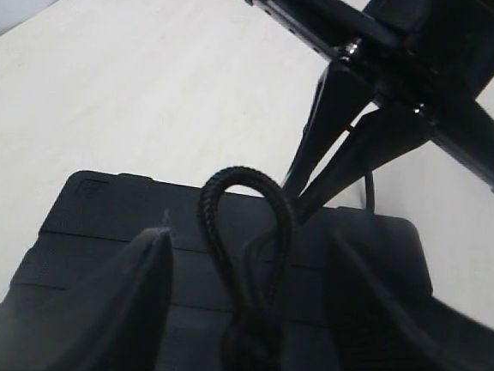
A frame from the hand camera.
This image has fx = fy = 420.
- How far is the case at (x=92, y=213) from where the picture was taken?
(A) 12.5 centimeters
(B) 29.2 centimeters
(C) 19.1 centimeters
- (B)
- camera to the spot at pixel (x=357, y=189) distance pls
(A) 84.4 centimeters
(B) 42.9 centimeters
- (B)
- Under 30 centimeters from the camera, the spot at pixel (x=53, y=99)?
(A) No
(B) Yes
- (A)
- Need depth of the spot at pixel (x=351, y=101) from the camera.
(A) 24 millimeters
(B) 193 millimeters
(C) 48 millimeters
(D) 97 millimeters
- (B)
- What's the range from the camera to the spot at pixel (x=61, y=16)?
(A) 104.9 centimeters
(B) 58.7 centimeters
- (B)
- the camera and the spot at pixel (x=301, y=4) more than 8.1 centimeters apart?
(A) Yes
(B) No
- (A)
